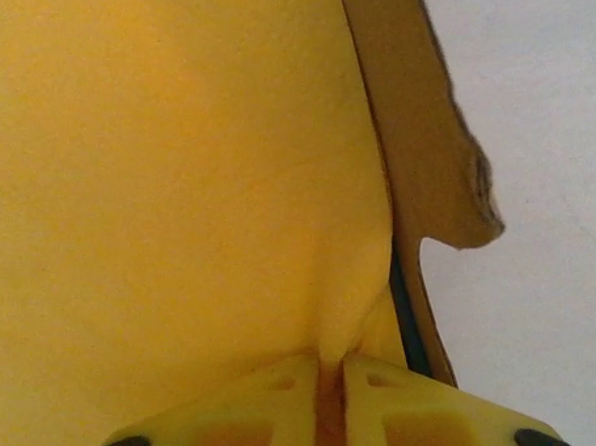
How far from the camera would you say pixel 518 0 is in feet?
0.323

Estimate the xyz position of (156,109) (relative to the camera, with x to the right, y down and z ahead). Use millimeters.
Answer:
(-23, -18, 83)

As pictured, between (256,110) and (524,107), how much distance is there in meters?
0.056

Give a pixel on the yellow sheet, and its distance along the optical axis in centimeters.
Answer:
(126,139), 8.4 centimeters

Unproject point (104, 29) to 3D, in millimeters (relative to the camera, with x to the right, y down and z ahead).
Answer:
(-31, -31, 81)

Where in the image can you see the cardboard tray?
(408, 100)

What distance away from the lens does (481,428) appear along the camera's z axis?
6.6 centimetres

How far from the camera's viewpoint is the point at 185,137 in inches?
3.31

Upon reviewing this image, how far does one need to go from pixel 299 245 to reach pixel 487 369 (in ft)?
0.174

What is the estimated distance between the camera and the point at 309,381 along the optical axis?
0.267 feet

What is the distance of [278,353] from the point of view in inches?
3.64

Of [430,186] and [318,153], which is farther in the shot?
[318,153]

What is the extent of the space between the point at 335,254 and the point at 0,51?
0.063 meters

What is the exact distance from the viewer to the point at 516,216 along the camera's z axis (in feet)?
0.343

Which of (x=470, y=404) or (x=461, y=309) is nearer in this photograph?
(x=470, y=404)

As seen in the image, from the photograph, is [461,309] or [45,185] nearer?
[45,185]

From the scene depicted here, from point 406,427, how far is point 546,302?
0.053 metres

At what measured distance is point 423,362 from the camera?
3.61 inches

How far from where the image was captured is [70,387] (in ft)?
0.295
